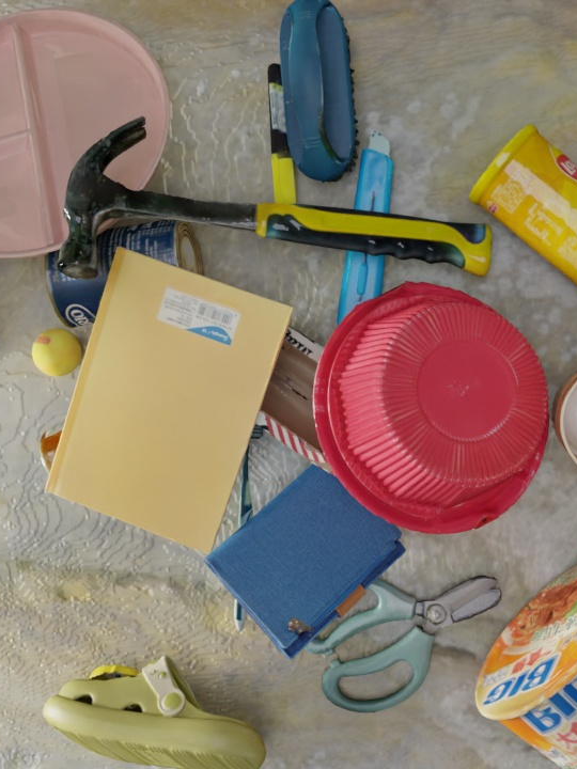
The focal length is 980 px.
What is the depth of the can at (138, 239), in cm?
79.0
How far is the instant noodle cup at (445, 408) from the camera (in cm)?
71.8
